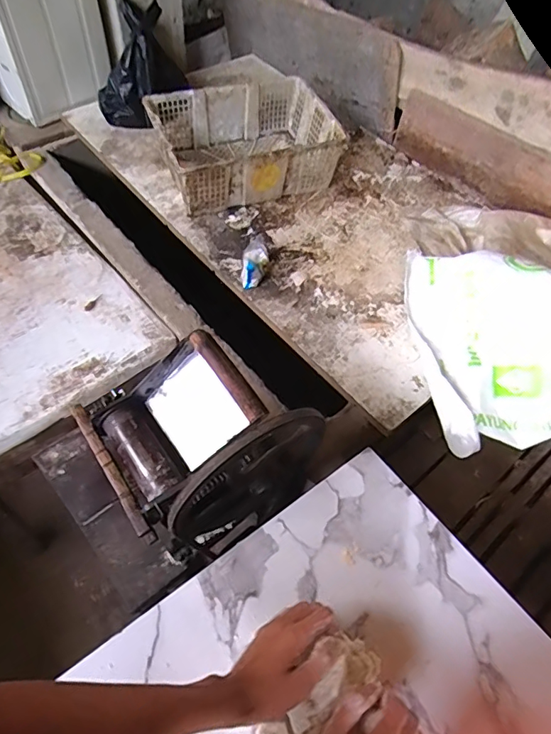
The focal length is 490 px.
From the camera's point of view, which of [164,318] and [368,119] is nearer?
[164,318]

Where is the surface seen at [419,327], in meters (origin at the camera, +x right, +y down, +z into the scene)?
(0.302, -0.083, 1.032)

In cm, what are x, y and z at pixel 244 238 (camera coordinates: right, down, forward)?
(-8.0, -33.3, 126.7)

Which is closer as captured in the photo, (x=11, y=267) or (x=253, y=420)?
(x=253, y=420)

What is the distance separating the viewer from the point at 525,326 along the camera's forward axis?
3.205 feet

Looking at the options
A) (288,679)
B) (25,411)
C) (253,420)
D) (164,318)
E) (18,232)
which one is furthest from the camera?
(18,232)

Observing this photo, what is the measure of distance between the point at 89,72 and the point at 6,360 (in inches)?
39.60

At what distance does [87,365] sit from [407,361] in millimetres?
701

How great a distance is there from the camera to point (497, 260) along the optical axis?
1022 millimetres

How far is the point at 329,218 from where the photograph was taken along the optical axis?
135.3cm

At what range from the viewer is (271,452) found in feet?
2.25

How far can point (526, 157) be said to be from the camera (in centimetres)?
132.2

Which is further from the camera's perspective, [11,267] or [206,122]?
[206,122]

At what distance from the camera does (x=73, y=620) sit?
4.276ft

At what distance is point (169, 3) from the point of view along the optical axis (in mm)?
1505

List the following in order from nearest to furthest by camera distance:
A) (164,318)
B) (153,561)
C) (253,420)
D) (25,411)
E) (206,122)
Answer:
1. (253,420)
2. (153,561)
3. (25,411)
4. (164,318)
5. (206,122)

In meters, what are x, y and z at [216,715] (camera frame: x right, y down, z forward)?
(-0.053, 0.314, 0.442)

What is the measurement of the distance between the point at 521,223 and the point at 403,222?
0.30 m

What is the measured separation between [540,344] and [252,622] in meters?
0.75

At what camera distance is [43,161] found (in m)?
1.46

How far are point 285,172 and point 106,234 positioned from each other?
50.5cm

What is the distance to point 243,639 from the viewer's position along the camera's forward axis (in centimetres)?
57.9

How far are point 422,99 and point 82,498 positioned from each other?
140.5 centimetres
